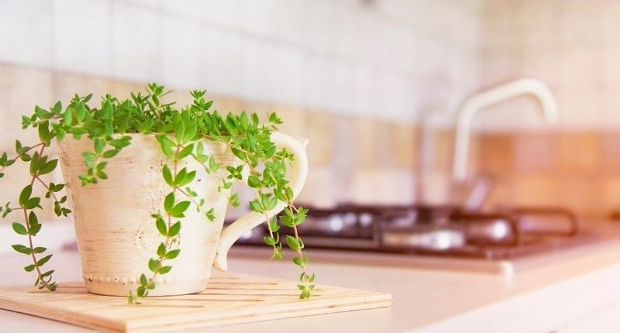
Input: What size is the gas stove @ (439, 232) along its longest edge? A rough figure will do.
Output: 0.5 m.
Input: Would you say the curved faucet spout @ (490, 101) or the gas stove @ (439, 232) is farther from the camera?
Output: The curved faucet spout.
